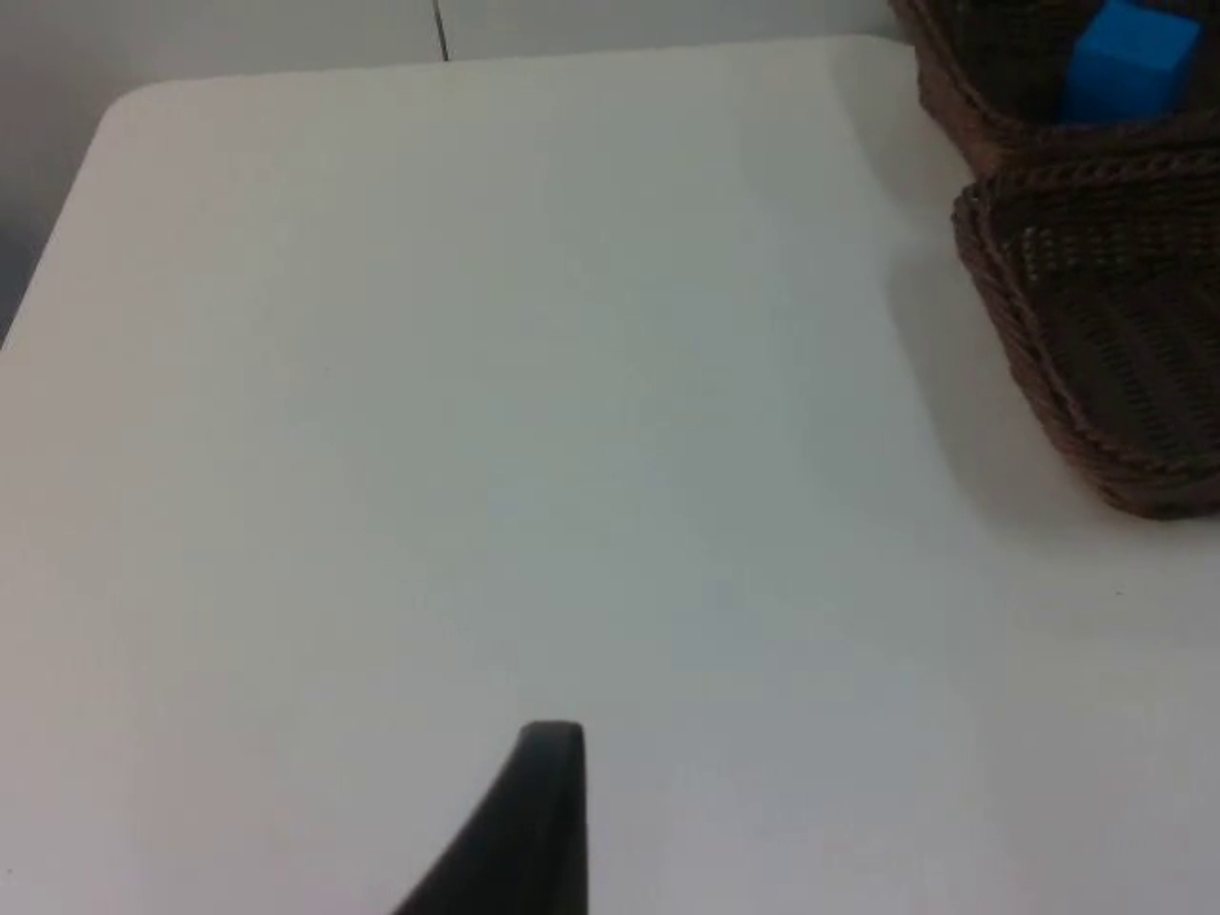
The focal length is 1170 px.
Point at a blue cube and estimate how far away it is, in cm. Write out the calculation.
Pixel: (1135, 61)
Edges: (1073, 54), (1183, 88)
Apparent size = √((1183 − 1073)² + (88 − 54)²) = 115 px
Actual size ≈ 5.7 cm
Distance from the camera = focal length × actual size ÷ apparent size = 1170 × 5.7 ÷ 115 = 58.0 cm
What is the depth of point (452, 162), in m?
0.68
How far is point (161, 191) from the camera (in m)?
0.68
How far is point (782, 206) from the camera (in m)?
0.64
